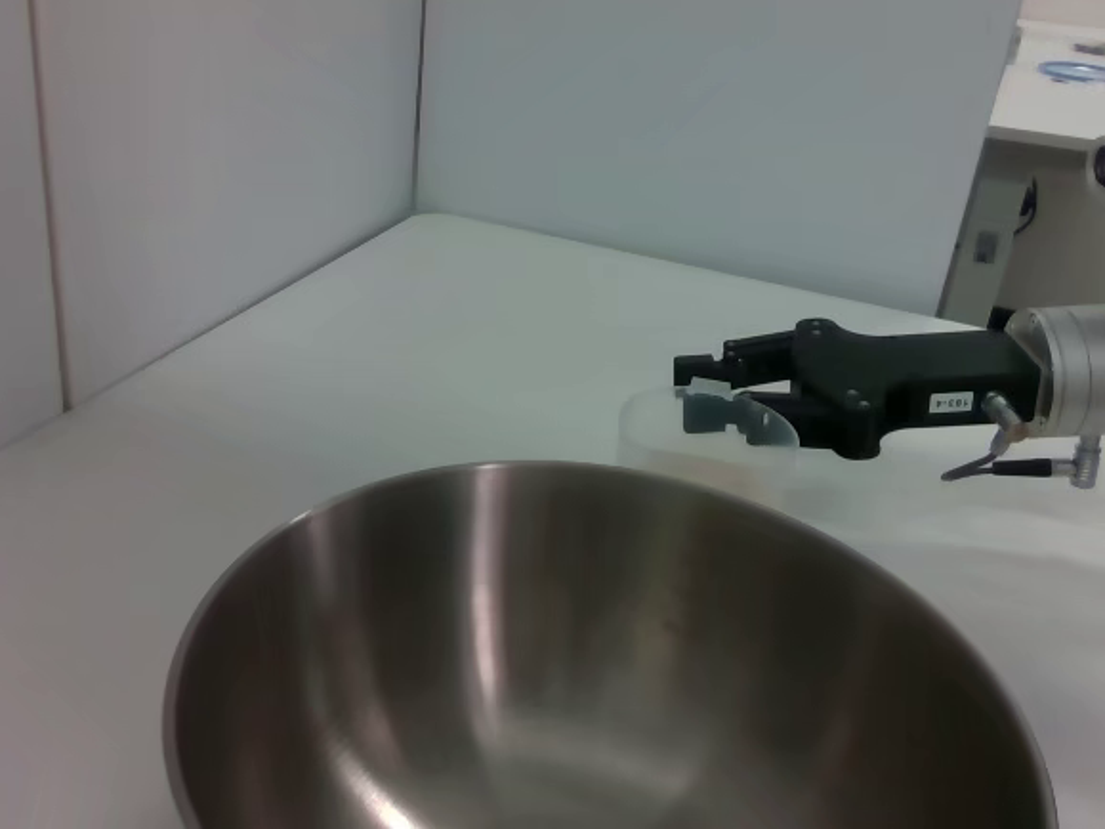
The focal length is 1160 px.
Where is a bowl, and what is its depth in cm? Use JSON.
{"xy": [611, 675], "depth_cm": 41.3}
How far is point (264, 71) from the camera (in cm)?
67.9
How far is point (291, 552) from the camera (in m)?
0.366
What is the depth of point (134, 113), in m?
0.581
